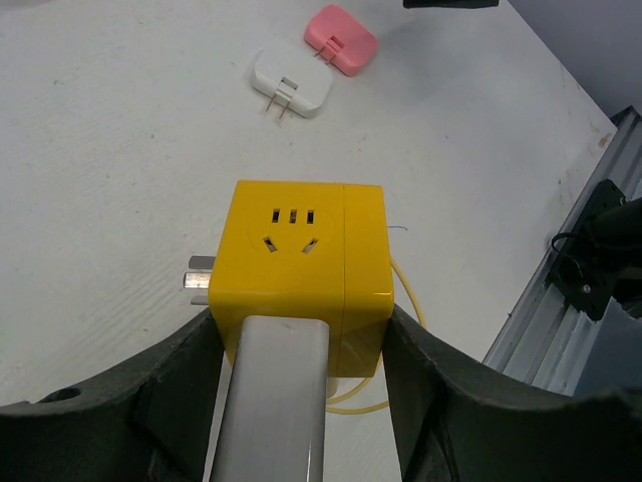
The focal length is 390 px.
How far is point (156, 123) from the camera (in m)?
0.287
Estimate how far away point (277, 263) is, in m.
0.127
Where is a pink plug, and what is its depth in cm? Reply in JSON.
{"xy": [339, 39], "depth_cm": 37.1}
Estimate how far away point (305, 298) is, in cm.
12.0
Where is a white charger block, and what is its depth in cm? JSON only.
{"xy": [295, 80], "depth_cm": 33.3}
